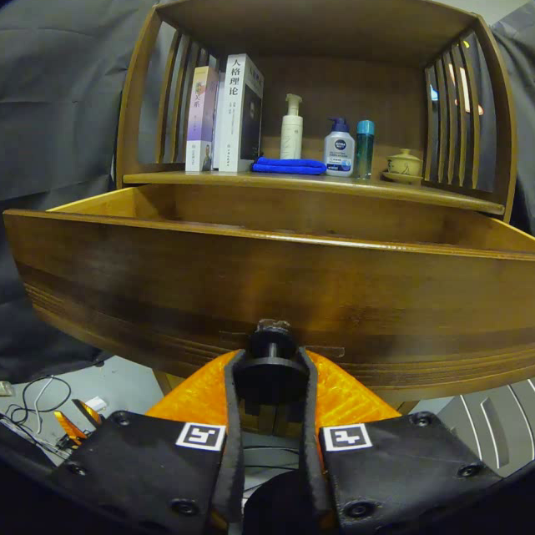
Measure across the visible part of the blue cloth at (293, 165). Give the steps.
Actual span ≈ 12.9 cm
Edges: (253, 163), (325, 168)
Apparent span = √((325 - 253)² + (168 - 163)²) = 72 px
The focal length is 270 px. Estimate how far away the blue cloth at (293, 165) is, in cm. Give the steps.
Depth = focal length × actual span / apparent span = 270 × 12.9 / 72 = 48.4 cm
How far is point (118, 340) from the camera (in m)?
0.168
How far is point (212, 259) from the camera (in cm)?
13.8
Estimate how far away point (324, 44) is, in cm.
43.3
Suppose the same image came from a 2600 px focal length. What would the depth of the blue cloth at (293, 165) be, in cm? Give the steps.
Depth = focal length × actual span / apparent span = 2600 × 12.9 / 72 = 465.8 cm
